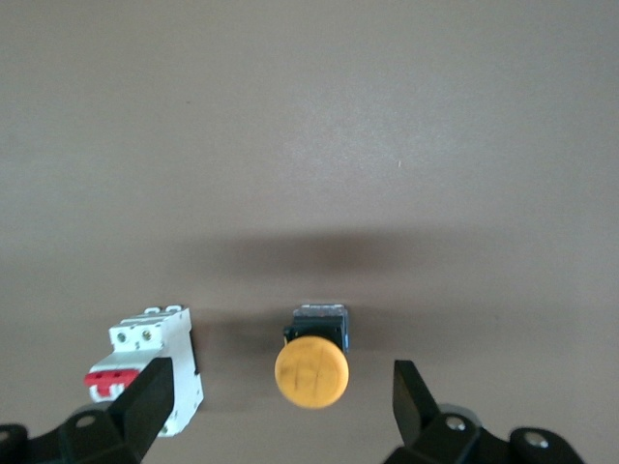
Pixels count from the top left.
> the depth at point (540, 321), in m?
roughly 0.254 meters
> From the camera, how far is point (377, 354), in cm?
roughly 26.9 centimeters
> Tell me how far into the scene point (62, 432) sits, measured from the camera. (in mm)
roughly 102 millimeters
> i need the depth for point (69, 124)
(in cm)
roughly 27.6 centimeters
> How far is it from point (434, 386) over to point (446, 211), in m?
roughly 0.125 meters
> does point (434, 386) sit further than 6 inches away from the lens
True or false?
true
